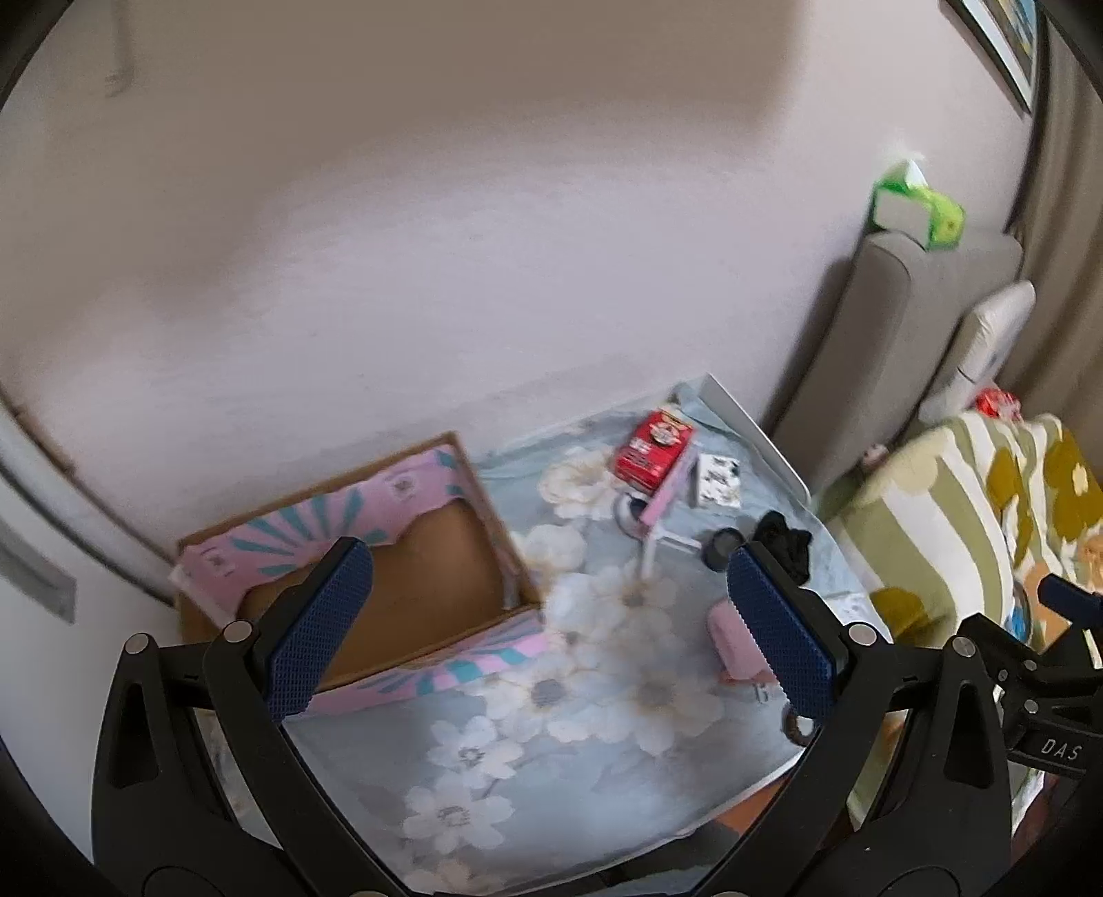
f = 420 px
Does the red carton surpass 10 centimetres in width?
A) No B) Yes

A

